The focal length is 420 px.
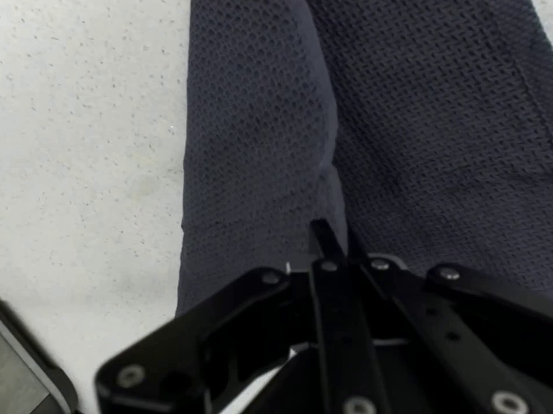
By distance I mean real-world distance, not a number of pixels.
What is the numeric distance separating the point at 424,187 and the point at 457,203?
23 mm

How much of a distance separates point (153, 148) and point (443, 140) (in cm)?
20.3

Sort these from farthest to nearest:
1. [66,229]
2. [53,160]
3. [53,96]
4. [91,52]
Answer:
[66,229] → [53,160] → [53,96] → [91,52]

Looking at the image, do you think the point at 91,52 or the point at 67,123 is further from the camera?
the point at 67,123

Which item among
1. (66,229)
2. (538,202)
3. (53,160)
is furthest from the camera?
(66,229)

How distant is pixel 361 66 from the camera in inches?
9.63

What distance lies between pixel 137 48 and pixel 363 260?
0.23m

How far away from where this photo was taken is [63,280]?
17.08 inches

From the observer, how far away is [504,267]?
0.905 feet

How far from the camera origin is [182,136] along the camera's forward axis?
0.30 meters

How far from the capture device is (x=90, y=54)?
0.29 metres

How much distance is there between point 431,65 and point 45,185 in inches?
12.98

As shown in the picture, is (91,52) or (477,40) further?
(91,52)

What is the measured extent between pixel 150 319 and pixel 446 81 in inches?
13.58

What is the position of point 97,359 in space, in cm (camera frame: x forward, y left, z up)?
(49.3, 21.4, -18.3)

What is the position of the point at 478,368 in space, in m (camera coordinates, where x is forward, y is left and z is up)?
(0.080, -0.037, -0.030)

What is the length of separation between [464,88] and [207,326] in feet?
0.67

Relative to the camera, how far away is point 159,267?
1.251 ft

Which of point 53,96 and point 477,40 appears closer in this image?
point 477,40

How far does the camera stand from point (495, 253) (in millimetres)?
274

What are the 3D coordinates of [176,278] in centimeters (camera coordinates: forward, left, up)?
(38.2, 9.2, -6.6)

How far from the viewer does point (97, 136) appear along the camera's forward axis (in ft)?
1.07

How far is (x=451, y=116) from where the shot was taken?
0.802ft
